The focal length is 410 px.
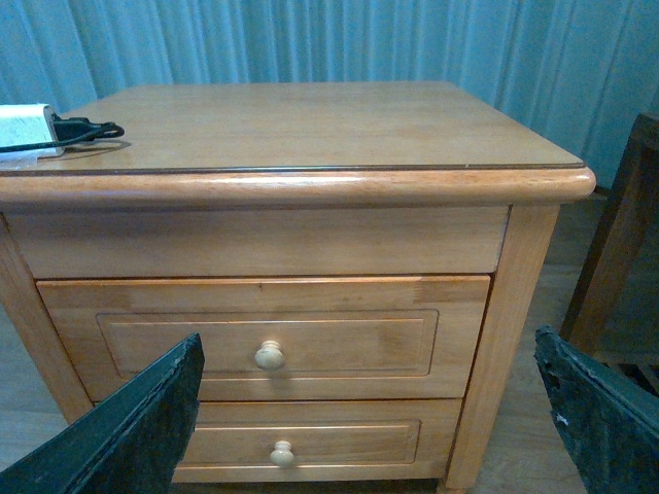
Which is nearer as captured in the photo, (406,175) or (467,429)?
(406,175)

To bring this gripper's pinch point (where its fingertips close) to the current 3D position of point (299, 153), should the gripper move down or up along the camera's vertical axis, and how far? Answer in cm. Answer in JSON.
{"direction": "up", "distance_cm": 9.5}

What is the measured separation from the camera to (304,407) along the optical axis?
40.8cm

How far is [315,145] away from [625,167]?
1.364 feet

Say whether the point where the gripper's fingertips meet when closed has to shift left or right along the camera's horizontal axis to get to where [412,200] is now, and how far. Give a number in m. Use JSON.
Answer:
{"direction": "right", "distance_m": 0.048}

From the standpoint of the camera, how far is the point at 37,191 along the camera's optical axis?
10.73 inches

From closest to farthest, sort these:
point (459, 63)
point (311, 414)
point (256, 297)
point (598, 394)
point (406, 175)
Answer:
point (598, 394) < point (406, 175) < point (256, 297) < point (311, 414) < point (459, 63)

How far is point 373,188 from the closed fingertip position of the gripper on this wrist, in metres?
0.185

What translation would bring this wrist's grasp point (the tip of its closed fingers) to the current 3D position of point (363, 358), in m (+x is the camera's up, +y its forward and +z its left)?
(-0.075, 0.273, -0.023)

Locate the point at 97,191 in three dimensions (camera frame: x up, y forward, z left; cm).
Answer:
(4.0, 27.2, 15.6)

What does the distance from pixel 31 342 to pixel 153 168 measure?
0.215m

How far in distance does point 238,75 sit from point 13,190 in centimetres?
93.7

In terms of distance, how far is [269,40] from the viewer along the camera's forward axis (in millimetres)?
1055

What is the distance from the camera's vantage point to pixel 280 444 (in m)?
0.434

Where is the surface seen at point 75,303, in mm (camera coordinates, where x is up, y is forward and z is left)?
(-43, 341, 214)

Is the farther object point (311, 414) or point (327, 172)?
point (311, 414)

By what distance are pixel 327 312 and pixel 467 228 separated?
0.131 m

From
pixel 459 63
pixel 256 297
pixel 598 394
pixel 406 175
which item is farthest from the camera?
pixel 459 63

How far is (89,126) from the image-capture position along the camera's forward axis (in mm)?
307

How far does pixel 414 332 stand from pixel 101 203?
0.265 m

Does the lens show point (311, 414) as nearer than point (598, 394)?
No

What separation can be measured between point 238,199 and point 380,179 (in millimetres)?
96

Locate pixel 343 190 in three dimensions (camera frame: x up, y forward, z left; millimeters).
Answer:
(41, 273, -9)

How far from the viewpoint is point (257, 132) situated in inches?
14.24

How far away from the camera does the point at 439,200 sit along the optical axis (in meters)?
0.279

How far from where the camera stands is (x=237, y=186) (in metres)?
0.271

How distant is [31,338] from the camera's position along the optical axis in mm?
358
